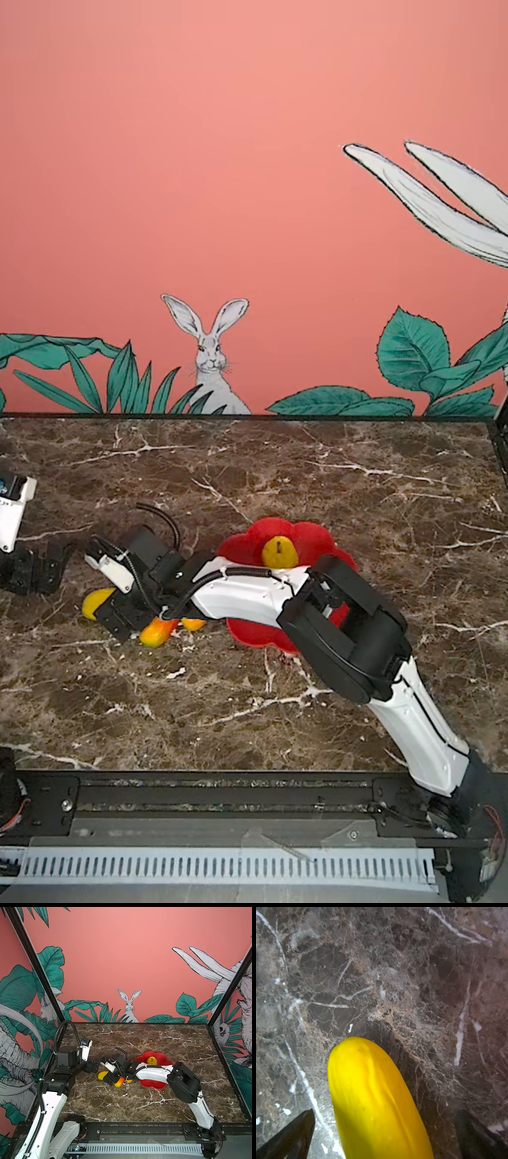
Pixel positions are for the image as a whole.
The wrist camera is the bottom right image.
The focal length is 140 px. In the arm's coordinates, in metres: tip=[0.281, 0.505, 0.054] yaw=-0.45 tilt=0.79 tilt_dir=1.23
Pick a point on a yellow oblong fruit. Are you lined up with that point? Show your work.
Yellow oblong fruit: at (375, 1098)
Spot straight below the gripper: (382, 1117)
Error right in the image ≈ -0.003 m
Error up in the image ≈ 0.012 m
Image right, in the arm's axes = (cos(yaw), sin(yaw)) = (cos(-0.45), sin(-0.45)) = (0.900, -0.435)
Image up, in the arm's axes = (-sin(yaw), cos(yaw)) = (0.435, 0.900)
Move = error right × image right + error up × image up = -0.003 × (0.900, -0.435) + 0.012 × (0.435, 0.900) = (0.003, 0.012) m
New position = tip + move = (0.281, 0.505) + (0.003, 0.012) = (0.284, 0.517) m
Length of the move = √(0.003² + 0.012²) = 0.012 m
Lined up (within 0.02 m)? 0.012 < 0.02, so yes
